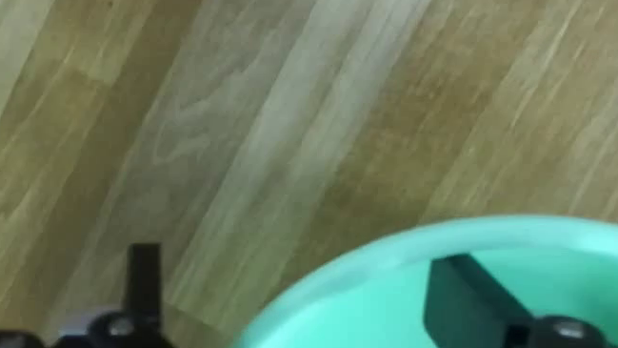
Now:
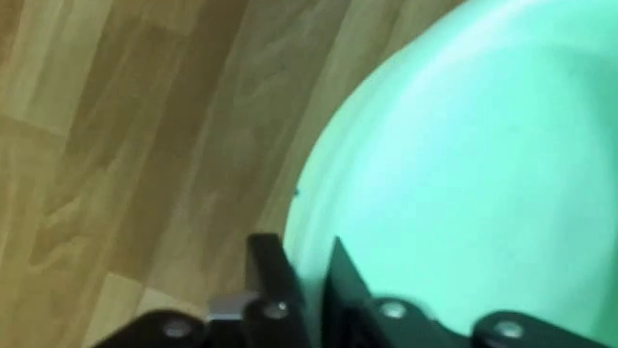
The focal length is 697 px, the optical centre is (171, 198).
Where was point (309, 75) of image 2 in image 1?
[232, 141]
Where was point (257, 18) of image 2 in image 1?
[183, 75]
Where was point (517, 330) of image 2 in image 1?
on the gripper
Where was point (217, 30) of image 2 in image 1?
[140, 82]
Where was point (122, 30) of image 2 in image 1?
[41, 72]
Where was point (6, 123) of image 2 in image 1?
out of view
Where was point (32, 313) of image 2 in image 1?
out of view
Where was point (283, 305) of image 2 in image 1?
on the gripper
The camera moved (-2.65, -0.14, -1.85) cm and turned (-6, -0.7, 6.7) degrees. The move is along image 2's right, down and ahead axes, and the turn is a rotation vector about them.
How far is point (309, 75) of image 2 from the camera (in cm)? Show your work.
Match in image 1: (232, 141)
Lens distortion: small
With the camera's turn undone = (232, 141) rotated by (6, 0.7, -6.7) degrees = (230, 59)
Parallax in x = 230 - 309 = -79 px
Pixels from centre = 230 - 171 = 59 px
Depth = (focal length * move right - pixels from centre * move ahead) / parallax = (697 * (-2.65) - 59 * (-1.85)) / (-79) = (-1847.05 - (-109.15)) / (-79) = -1737.9 / (-79) = 22.0 cm
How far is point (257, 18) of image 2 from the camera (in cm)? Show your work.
Match in image 1: (183, 75)
Lens distortion: small
With the camera's turn undone = (183, 75) rotated by (6, 0.7, -6.7) degrees = (173, -3)
Parallax in x = 173 - 257 = -84 px
Pixels from centre = 173 - 171 = 2 px
Depth = (focal length * move right - pixels from centre * move ahead) / parallax = (697 * (-2.65) - 2 * (-1.85)) / (-84) = (-1847.05 - (-3.7)) / (-84) = -1843.35 / (-84) = 21.9 cm
